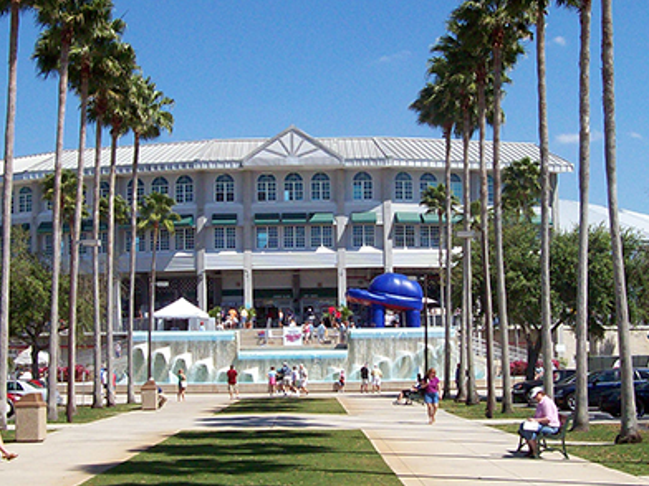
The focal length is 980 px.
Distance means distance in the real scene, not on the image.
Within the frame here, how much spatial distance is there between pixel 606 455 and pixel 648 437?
346 cm

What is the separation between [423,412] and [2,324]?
51.6 ft

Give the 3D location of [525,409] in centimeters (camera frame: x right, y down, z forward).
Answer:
(744, 616, 3690)

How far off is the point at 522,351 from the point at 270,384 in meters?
23.8

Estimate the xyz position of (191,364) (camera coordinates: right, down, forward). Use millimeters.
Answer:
(-8261, 7526, 61027)

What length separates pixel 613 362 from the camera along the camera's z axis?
45.9 meters

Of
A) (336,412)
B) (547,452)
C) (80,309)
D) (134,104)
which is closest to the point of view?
(547,452)

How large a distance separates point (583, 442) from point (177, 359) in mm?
40902

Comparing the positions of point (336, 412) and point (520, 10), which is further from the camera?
point (336, 412)

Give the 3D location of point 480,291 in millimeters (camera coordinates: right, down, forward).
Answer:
(9759, 3040, 61915)

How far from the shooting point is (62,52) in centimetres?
3338

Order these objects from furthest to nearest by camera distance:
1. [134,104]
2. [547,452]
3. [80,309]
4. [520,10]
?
[80,309]
[134,104]
[520,10]
[547,452]

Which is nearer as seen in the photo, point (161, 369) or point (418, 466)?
point (418, 466)

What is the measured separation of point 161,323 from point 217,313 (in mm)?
4767

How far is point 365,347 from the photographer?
60611 mm

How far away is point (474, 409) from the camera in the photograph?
37355mm

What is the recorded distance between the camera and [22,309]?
187 feet

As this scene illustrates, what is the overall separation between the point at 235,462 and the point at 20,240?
159ft

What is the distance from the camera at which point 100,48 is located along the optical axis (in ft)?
118

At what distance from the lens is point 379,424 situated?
30228 mm

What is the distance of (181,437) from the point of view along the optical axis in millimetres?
25354

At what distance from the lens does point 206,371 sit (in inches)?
2397

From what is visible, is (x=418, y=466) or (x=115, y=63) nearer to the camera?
(x=418, y=466)
